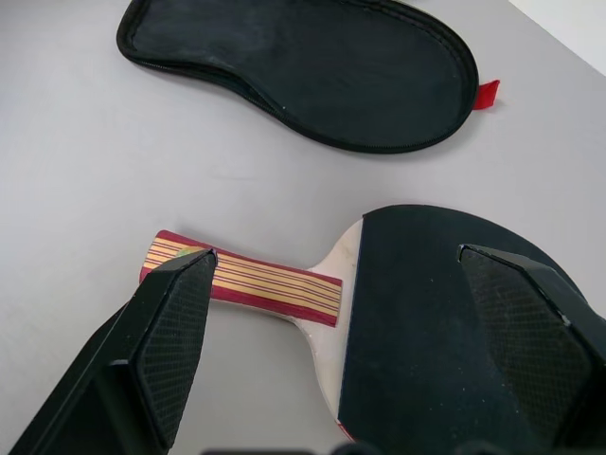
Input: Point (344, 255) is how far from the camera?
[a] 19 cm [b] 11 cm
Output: a
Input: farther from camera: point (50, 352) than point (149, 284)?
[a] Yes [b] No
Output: a
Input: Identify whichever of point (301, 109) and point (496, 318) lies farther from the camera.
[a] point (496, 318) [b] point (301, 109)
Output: b
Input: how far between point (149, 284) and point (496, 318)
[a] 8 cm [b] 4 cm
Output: a
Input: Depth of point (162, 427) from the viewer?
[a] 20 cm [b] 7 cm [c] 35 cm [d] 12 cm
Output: b
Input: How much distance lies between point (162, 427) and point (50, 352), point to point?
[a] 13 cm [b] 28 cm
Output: a
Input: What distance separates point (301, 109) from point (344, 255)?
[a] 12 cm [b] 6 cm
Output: a
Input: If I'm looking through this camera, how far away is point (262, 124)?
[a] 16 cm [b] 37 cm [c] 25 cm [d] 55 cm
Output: c
